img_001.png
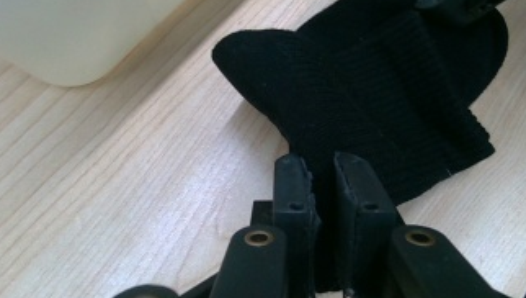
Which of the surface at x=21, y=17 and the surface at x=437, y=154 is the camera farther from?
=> The surface at x=437, y=154
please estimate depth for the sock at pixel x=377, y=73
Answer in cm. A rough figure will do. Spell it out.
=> Sixteen centimetres
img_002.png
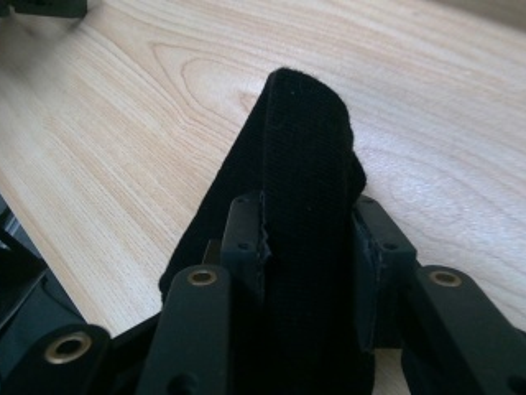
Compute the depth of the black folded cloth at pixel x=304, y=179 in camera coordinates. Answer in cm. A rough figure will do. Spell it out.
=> Eight centimetres
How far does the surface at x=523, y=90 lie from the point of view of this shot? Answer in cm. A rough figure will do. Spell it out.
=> Eleven centimetres
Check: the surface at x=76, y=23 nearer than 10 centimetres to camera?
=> No
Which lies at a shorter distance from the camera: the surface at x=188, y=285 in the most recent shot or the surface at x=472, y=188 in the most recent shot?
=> The surface at x=188, y=285 in the most recent shot
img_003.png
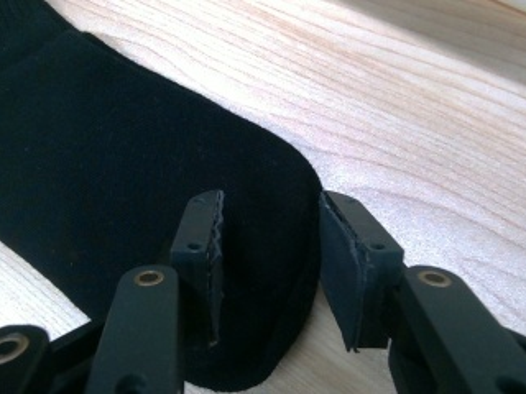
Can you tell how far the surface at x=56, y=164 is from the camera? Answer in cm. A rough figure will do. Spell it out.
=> Eleven centimetres
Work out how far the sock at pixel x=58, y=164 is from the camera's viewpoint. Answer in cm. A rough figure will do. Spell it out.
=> Eleven centimetres
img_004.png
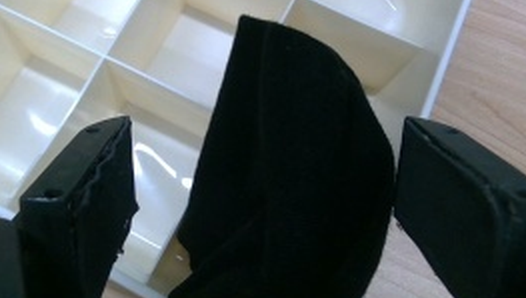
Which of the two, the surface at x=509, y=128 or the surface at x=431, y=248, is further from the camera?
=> The surface at x=509, y=128
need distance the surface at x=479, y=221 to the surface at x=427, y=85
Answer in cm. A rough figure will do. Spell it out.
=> Nine centimetres
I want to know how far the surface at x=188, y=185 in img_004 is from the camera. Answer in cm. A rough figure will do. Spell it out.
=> Twenty-one centimetres
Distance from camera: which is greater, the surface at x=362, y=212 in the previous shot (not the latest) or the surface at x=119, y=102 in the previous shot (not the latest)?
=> The surface at x=119, y=102 in the previous shot (not the latest)
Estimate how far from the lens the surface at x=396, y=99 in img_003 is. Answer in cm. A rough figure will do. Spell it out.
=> Twelve centimetres
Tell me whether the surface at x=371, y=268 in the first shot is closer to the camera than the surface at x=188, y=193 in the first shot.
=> Yes
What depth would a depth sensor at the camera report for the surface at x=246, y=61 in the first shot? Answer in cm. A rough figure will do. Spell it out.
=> Twelve centimetres
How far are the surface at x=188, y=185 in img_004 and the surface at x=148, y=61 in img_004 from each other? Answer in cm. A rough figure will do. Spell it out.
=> Seven centimetres
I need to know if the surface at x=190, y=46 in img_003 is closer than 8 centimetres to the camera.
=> No
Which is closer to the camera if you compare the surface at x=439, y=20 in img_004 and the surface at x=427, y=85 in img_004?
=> The surface at x=427, y=85 in img_004
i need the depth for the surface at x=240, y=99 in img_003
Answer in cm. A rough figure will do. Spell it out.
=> Thirteen centimetres
